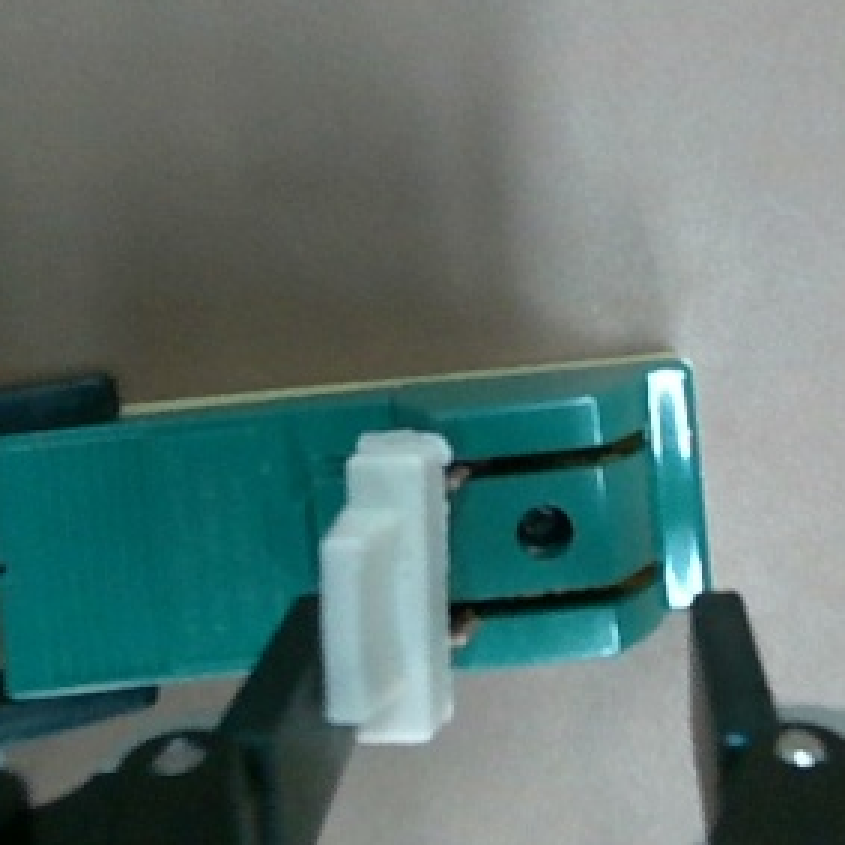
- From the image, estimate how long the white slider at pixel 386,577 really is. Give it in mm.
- I'd guess 41 mm.
